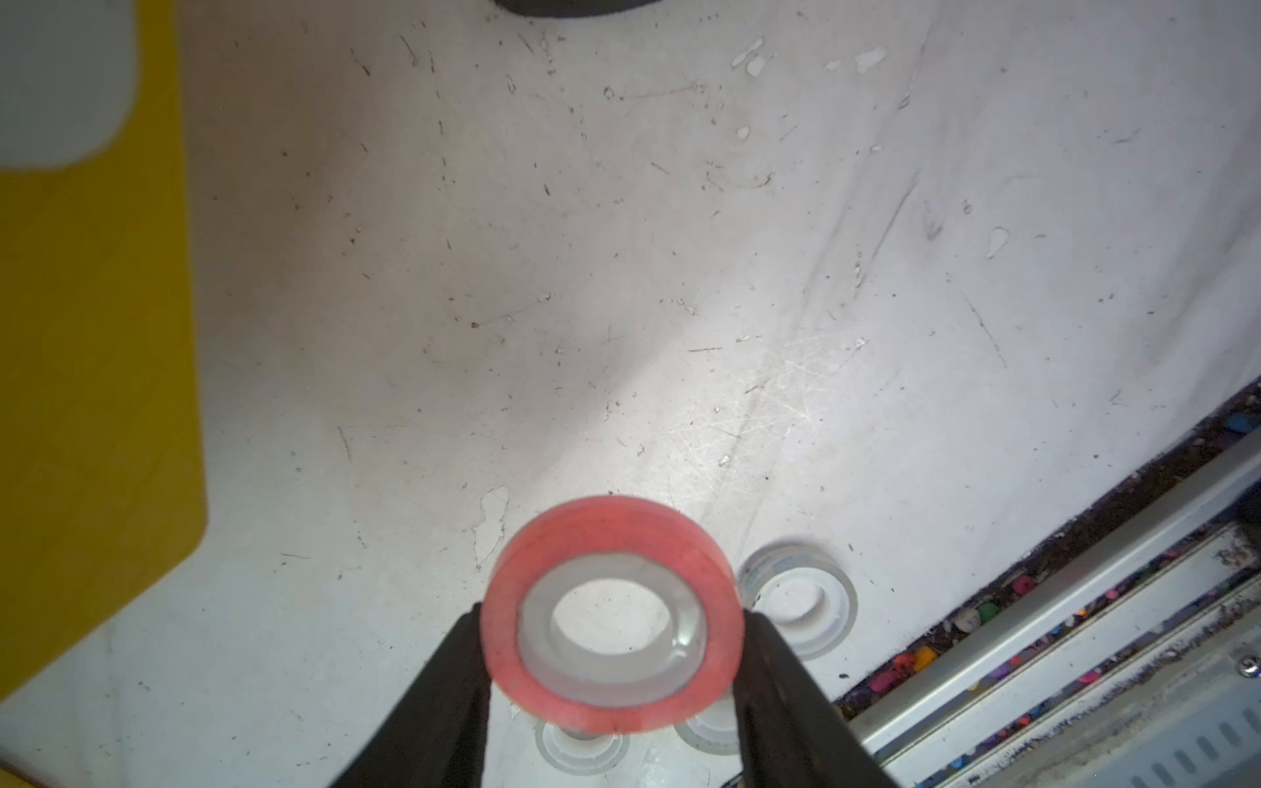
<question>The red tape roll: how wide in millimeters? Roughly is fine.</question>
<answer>50</answer>
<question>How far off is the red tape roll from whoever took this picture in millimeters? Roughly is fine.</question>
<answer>79</answer>
